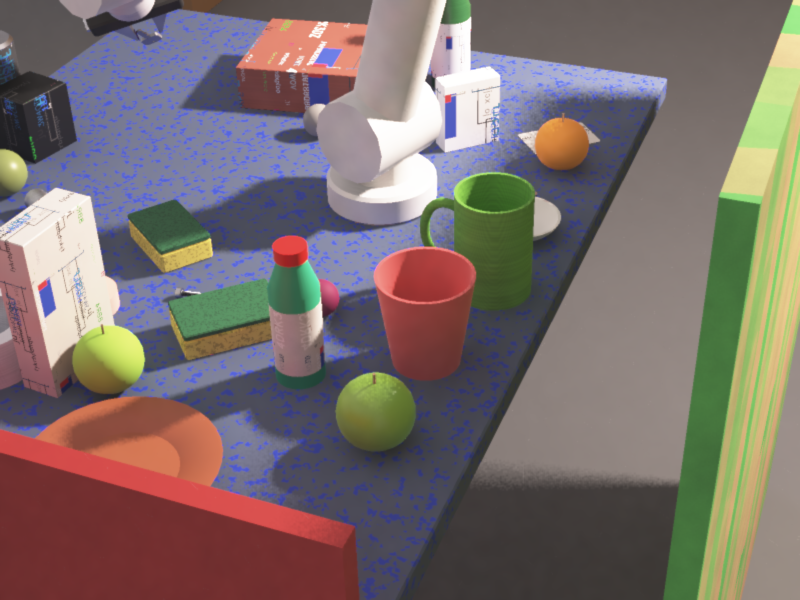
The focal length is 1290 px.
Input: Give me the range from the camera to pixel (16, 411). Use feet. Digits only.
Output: 3.8
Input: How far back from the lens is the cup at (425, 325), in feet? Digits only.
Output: 3.7
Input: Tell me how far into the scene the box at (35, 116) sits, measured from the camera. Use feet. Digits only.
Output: 5.0
